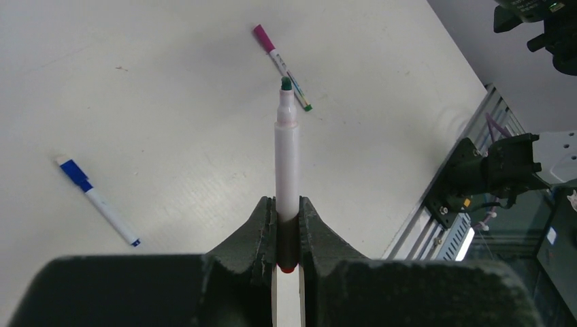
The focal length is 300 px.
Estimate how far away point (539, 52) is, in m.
0.607
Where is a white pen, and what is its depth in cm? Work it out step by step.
Location: (67, 163)
Endpoints: (59, 156), (138, 244)
Span in pixels = √((138 − 59)² + (244 − 156)²) = 118 px
True span ≈ 11.2 cm
Distance = focal length × true span / span in pixels = 300 × 11.2 / 118 = 28.5 cm
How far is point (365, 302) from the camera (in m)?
0.033
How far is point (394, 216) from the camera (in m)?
0.467
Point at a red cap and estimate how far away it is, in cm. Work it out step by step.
Location: (259, 30)
Endpoints: (256, 26), (271, 50)
Span in pixels = √((271 − 256)² + (50 − 26)²) = 28 px
True span ≈ 3.9 cm
Distance = focal length × true span / span in pixels = 300 × 3.9 / 28 = 41.8 cm
